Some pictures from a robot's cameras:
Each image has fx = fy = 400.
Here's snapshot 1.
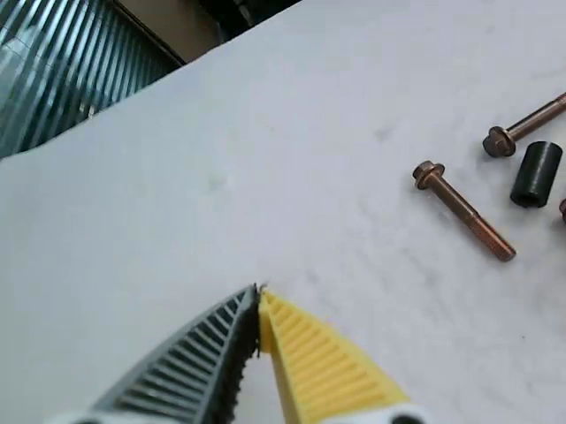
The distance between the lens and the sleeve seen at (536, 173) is 20.8 centimeters.
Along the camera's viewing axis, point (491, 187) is 22.7 centimeters out.
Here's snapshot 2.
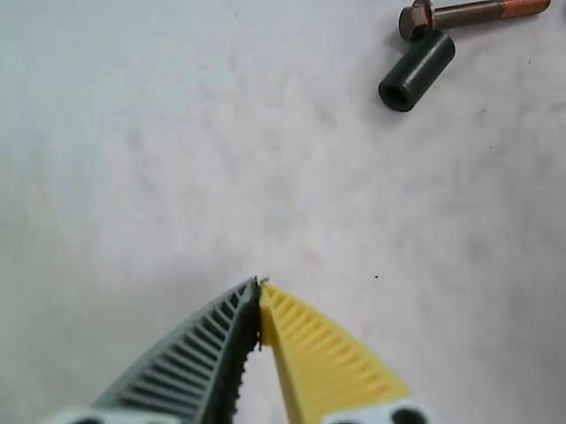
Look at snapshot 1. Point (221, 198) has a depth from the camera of 33.7 centimeters.
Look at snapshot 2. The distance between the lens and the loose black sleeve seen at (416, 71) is 16.8 centimeters.
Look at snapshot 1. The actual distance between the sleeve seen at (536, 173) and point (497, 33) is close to 11.5 centimeters.
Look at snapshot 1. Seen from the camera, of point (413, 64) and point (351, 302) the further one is point (413, 64).
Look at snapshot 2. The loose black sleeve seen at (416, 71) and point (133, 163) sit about 12.7 centimeters from each other.
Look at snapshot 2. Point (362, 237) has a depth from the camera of 16.1 centimeters.
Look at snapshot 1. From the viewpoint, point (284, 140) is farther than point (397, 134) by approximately 5.9 centimeters.
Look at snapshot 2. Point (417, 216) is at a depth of 16.4 centimeters.
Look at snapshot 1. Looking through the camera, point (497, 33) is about 26.6 centimeters away.
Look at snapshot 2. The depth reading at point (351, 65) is 18.8 centimeters.
